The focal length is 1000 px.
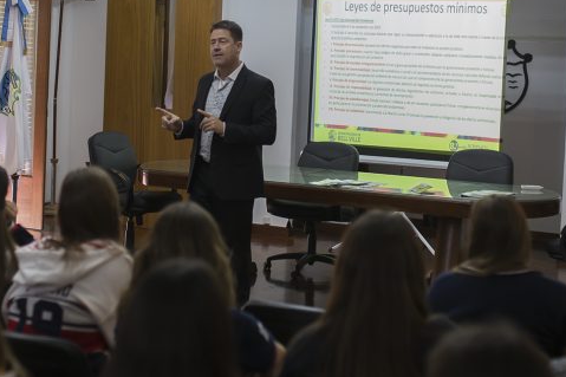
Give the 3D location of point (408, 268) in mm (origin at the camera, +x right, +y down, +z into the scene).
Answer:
(251, 160, 2052)

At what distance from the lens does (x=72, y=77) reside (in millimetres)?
8493

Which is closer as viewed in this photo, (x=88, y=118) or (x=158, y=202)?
(x=158, y=202)

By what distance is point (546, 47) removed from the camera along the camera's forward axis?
28.0 feet

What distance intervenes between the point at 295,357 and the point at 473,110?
5397 millimetres

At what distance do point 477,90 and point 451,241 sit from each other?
7.30 ft

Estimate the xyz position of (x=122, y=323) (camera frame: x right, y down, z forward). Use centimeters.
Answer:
(-23, 19, 144)

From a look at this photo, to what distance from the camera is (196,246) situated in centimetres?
242

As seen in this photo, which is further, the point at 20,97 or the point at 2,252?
the point at 20,97

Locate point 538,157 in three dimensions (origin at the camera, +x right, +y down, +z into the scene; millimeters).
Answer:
(2160, -268, 8607)

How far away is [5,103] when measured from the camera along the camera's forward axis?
7218 mm

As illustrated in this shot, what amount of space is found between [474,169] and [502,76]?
1111 mm

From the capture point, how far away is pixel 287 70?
7985 millimetres

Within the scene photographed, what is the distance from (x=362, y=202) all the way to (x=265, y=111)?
769 millimetres

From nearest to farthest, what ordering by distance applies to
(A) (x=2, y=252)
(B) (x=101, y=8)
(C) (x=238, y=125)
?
(A) (x=2, y=252) < (C) (x=238, y=125) < (B) (x=101, y=8)

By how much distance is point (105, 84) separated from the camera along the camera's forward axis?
820 centimetres

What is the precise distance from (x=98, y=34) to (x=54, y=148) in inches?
41.1

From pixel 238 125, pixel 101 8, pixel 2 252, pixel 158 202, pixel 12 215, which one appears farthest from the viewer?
pixel 101 8

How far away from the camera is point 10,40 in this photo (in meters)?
7.18

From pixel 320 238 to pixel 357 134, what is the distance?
92 centimetres

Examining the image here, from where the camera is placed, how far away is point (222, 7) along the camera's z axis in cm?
812

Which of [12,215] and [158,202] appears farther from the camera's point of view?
[158,202]

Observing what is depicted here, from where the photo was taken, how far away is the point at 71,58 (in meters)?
8.47
